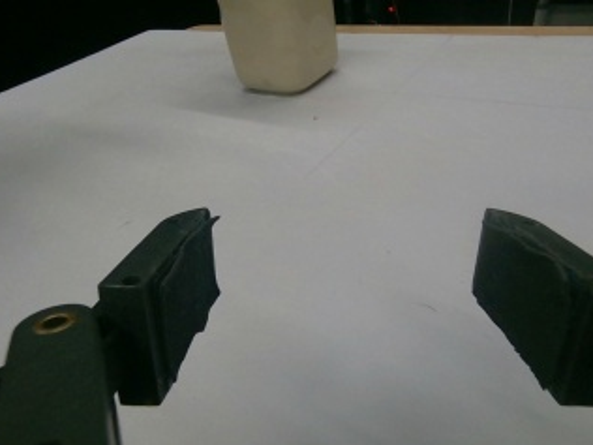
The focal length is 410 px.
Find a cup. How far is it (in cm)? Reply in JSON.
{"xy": [284, 47], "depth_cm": 33.3}
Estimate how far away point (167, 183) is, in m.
0.28
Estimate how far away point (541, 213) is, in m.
0.20
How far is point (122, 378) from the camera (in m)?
0.07
